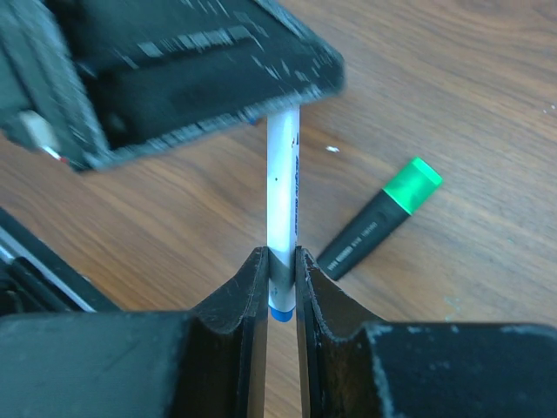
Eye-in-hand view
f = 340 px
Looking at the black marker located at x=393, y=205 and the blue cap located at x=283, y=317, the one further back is the black marker.
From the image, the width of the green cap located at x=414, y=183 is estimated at 3 cm.
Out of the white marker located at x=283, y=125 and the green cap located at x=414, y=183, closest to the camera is the white marker.
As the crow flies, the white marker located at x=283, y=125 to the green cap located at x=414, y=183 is 14 cm.
